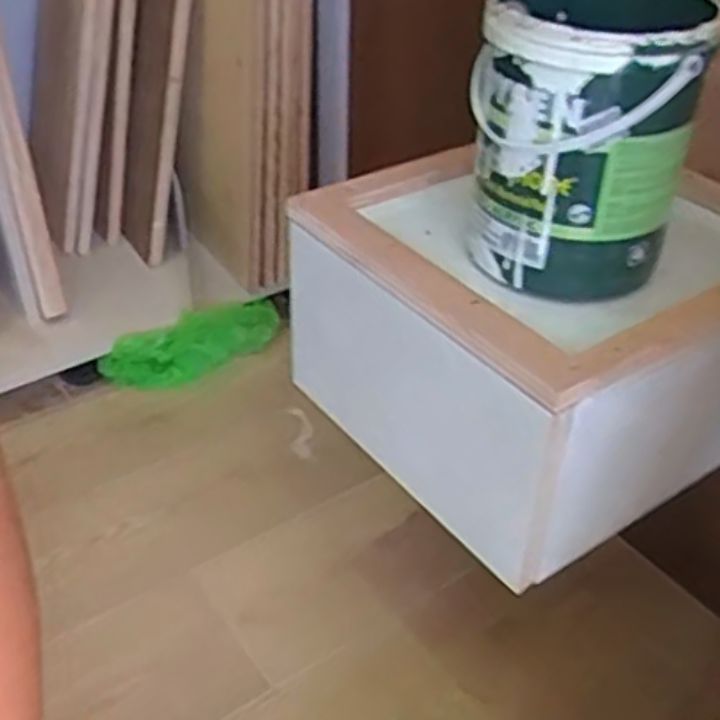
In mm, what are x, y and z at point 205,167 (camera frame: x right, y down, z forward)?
(-258, -322, 1473)

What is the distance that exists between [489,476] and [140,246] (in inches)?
41.71

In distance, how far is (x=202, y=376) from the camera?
4.903 feet

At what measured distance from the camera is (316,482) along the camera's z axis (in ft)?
4.160

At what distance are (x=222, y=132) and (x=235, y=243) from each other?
18.0 centimetres

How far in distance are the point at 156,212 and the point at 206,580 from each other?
2.197 feet

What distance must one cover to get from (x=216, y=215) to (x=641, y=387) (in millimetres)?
967

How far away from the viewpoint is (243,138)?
1.390 meters

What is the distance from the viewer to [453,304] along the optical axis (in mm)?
722

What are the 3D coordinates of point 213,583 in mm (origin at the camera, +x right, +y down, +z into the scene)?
(-187, 286, 1134)

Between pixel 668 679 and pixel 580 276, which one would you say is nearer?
pixel 580 276

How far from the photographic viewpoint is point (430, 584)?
109.1 cm

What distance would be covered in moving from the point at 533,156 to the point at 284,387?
0.844m

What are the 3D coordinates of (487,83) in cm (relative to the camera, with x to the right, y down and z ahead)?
(10.4, -22.5, 71.8)

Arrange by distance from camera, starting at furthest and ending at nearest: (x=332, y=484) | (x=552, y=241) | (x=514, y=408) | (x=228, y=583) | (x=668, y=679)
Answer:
(x=332, y=484) > (x=228, y=583) > (x=668, y=679) > (x=552, y=241) > (x=514, y=408)

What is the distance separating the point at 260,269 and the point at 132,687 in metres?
0.713

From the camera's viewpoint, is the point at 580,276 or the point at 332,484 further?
the point at 332,484

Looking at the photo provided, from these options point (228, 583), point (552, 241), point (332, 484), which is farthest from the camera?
point (332, 484)

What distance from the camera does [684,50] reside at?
2.075ft

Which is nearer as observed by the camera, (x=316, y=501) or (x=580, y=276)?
(x=580, y=276)

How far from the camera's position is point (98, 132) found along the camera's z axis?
4.953 feet

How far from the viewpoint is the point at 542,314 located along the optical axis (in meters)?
0.733

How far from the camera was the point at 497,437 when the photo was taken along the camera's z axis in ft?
2.141
